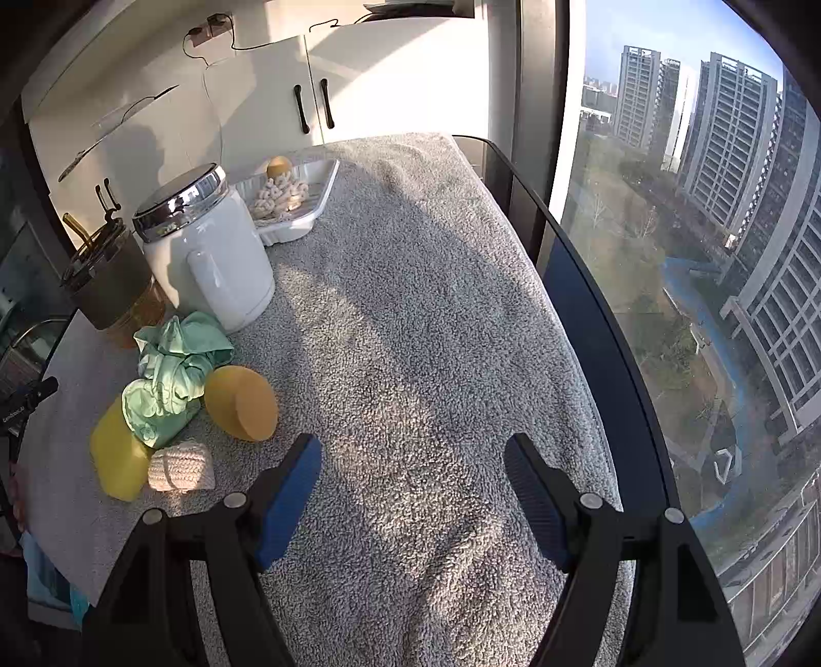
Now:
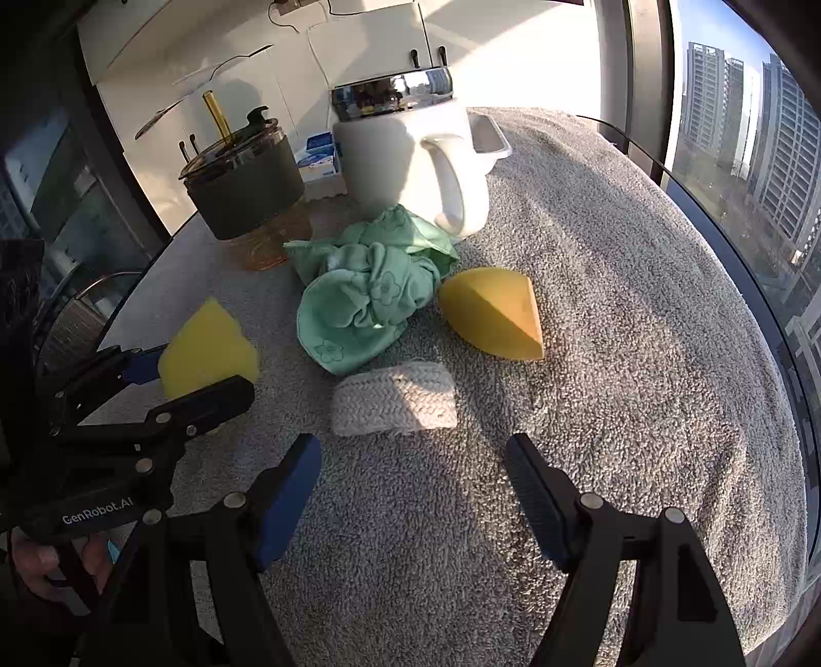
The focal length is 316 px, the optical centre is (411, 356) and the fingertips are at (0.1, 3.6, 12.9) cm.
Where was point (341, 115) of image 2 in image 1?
[145, 236]
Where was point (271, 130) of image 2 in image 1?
[116, 235]
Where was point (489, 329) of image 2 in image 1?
[224, 418]
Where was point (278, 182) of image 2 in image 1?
[127, 280]
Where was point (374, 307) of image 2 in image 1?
[161, 403]
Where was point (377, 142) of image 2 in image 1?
[162, 263]
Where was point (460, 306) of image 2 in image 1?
[207, 400]
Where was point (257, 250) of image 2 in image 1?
[124, 334]
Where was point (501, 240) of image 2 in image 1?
[284, 315]
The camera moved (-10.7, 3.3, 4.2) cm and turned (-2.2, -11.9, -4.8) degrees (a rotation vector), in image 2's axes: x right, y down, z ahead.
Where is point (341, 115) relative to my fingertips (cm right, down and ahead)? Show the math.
Same point in image 1: (145, 236)
Lens distortion: too large to triangulate
Depth by eye ≈ 13.8 cm
Right of the camera ≈ -3.9 cm
Down from the camera ≈ -13.8 cm
Offset = (right, down, depth) - fingertips = (-3.9, -13.8, 13.8) - (0.1, 3.6, 12.9) = (-4.0, -17.4, 0.9) cm
Is that point where the fingertips would close? no
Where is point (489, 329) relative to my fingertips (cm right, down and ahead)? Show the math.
Same point in image 1: (224, 418)
Lens distortion: too large to triangulate
Depth by eye ≈ 12.6 cm
Right of the camera = (x - centre x) * depth / focal length = (489 - 411) * 12.6 / 316 = 3.1 cm
Down from the camera = (y - centre y) * depth / focal length = (329 - 356) * 12.6 / 316 = -1.1 cm
Offset = (right, down, depth) - fingertips = (3.1, -1.1, 12.6) - (0.1, 3.6, 12.9) = (3.0, -4.7, -0.3) cm
Is that point where the fingertips would close? no
